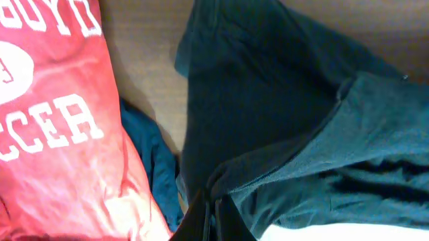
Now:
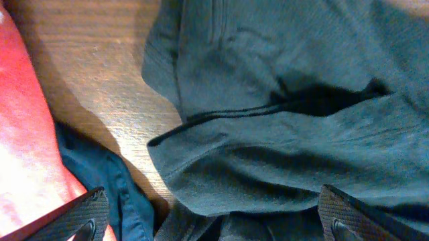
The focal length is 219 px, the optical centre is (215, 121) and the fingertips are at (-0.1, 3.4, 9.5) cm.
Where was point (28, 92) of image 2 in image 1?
[107, 75]
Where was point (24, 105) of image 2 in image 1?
[104, 83]
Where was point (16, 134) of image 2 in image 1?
[99, 99]
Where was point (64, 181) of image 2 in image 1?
[121, 133]
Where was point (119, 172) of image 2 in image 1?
[154, 132]
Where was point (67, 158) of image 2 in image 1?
[124, 119]
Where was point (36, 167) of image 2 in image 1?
[107, 122]
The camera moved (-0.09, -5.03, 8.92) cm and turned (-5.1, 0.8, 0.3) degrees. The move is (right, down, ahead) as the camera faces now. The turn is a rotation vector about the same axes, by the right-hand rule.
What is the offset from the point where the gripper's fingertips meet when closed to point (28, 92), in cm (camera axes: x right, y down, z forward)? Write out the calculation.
Same point in image 1: (107, 75)
Lens distortion: small
Without the rotation = (107, 75) rotated by (5.1, -0.8, -0.3) degrees = (100, 54)
Shift in x = 100 − 28 = 72 px
Pixels from centre = 100 − 215 = -115 px
Depth = (focal length × move right − pixels from centre × move ahead) ÷ shift = (219 × (-0.09) − (-115) × 8.92) ÷ 72 = (-19.71 − (-1025.8)) ÷ 72 = 1006.09 ÷ 72 = 14.0 cm
Right of the camera ≈ -12.1 cm
Down from the camera ≈ -1.8 cm
Offset = (right, down, depth) − fingertips = (-12.1, -1.8, 14.0) − (-0.1, 3.4, 9.5) = (-12.0, -5.2, 4.5) cm
Between the fingers? no
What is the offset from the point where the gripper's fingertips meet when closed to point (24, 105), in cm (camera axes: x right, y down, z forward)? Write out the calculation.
Same point in image 1: (104, 83)
Lens distortion: small
Without the rotation = (104, 83) rotated by (5.1, -0.8, -0.3) degrees = (98, 63)
Shift in x = 98 − 24 = 74 px
Pixels from centre = 98 − 215 = -117 px
Depth = (focal length × move right − pixels from centre × move ahead) ÷ shift = (219 × (-0.09) − (-117) × 8.92) ÷ 74 = (-19.71 − (-1043.64)) ÷ 74 = 1023.93 ÷ 74 = 13.8 cm
Right of the camera ≈ -12.2 cm
Down from the camera ≈ -1.0 cm
Offset = (right, down, depth) − fingertips = (-12.2, -1.0, 13.8) − (-0.1, 3.4, 9.5) = (-12.1, -4.4, 4.3) cm
Between the fingers? no
